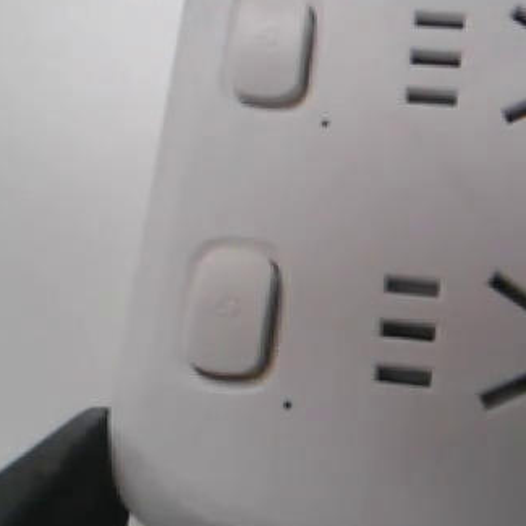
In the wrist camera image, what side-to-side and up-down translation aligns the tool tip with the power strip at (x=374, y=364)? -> 0.0 inches right / 0.9 inches up
